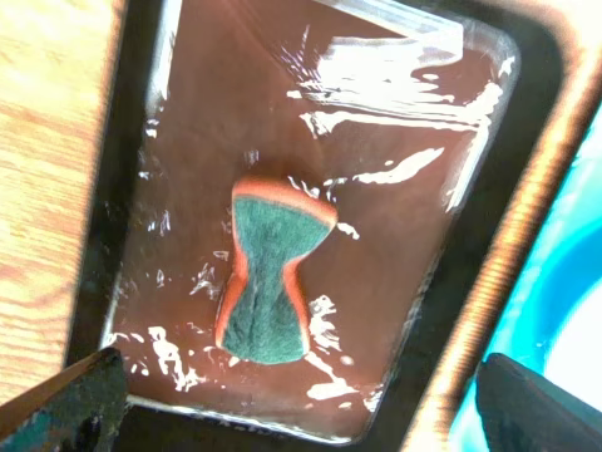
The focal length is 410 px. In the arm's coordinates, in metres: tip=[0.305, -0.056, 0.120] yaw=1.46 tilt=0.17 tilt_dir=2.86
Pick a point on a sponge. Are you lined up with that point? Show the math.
Sponge: pixel (282, 224)
Going straight down, the gripper lands at: (294, 235)
Offset right in the picture ≈ -0.006 m
Offset up in the picture ≈ 0.005 m
Picture right, in the arm's axes = (cos(yaw), sin(yaw)) = (cos(1.46), sin(1.46)) = (0.111, 0.994)
Picture up, in the arm's axes = (-sin(yaw), cos(yaw)) = (-0.994, 0.111)
Move = offset right * picture right + offset up * picture up = -0.006 * (0.111, 0.994) + 0.005 * (-0.994, 0.111) = (-0.006, -0.005) m
New position = tip + move = (0.305, -0.056) + (-0.006, -0.005) = (0.299, -0.061) m
Length of the move = sqrt((-0.006)^2 + (-0.005)^2) = 0.008 m
Lined up (within 0.02 m)? 0.008 < 0.02, so yes
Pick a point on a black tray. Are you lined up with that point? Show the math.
Black tray: pixel (154, 431)
Going straight down, the gripper lands at: (294, 235)
Offset right in the picture ≈ -0.082 m
Offset up in the picture ≈ -0.128 m
Picture right, in the arm's axes = (cos(yaw), sin(yaw)) = (cos(1.46), sin(1.46)) = (0.111, 0.994)
Picture up, in the arm's axes = (-sin(yaw), cos(yaw)) = (-0.994, 0.111)
Move = offset right * picture right + offset up * picture up = -0.082 * (0.111, 0.994) + (-0.128) * (-0.994, 0.111) = (0.118, -0.096) m
New position = tip + move = (0.305, -0.056) + (0.118, -0.096) = (0.423, -0.152) m
Length of the move = sqrt(0.118^2 + (-0.096)^2) = 0.152 m
Lined up (within 0.02 m)? 0.152 >= 0.02, so no
